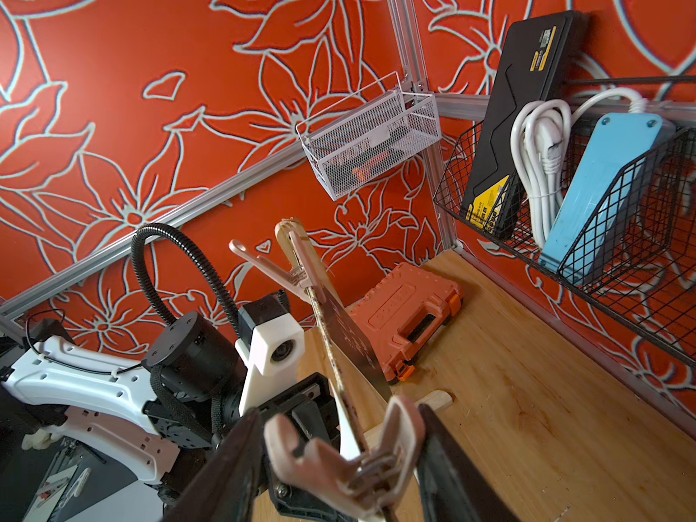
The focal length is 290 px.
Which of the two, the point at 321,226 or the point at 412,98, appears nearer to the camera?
the point at 412,98

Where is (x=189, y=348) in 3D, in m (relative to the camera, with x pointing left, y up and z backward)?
(0.144, -0.074, -0.262)

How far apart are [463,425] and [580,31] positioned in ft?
1.775

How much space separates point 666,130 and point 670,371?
0.366 m

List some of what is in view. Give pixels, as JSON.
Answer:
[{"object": "pink clothespeg", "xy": [337, 456]}]

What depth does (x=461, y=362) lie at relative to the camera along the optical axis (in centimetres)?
60.7

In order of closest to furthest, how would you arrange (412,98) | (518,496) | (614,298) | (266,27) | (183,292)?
(518,496), (614,298), (266,27), (412,98), (183,292)

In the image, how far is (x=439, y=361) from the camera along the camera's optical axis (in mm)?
625

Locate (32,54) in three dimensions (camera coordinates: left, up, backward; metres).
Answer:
(0.526, 0.321, -0.461)

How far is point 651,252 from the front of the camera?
0.387 m

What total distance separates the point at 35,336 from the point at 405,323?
59.7 cm

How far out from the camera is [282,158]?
0.643 meters

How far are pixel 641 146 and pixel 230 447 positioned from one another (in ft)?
1.242

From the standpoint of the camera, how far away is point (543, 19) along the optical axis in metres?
0.331

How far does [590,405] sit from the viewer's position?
481 millimetres

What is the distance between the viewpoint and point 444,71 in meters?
0.587

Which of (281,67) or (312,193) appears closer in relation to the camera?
(281,67)

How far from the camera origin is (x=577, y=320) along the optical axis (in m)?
0.572
